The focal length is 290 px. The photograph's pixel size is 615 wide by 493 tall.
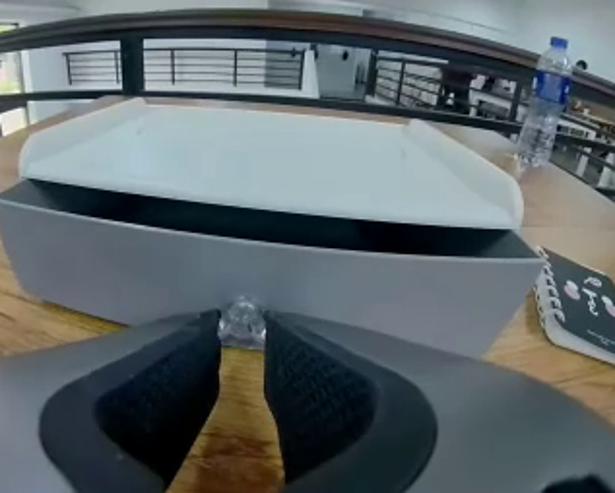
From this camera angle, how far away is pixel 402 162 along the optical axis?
16.5 centimetres

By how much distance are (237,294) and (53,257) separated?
0.293 feet

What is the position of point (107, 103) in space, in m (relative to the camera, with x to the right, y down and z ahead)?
(-0.436, -0.299, 0.493)

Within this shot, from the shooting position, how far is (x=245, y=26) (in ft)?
1.889

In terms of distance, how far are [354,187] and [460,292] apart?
0.220 feet

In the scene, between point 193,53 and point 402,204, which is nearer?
point 402,204

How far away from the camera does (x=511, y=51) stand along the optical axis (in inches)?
25.94

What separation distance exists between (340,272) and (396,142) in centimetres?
12.0

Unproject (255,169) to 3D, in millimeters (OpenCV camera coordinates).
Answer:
(-25, -36, 135)

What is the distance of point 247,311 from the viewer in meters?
0.120

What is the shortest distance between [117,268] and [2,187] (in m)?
0.230

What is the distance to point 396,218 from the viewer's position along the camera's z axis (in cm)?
13.2

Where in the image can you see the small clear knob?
[241,321]

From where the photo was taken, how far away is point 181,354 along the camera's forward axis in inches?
3.26

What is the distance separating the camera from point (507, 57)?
2.179 feet

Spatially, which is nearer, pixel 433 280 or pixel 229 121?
pixel 433 280

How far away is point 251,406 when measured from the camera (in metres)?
0.117

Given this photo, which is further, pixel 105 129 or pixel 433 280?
pixel 105 129
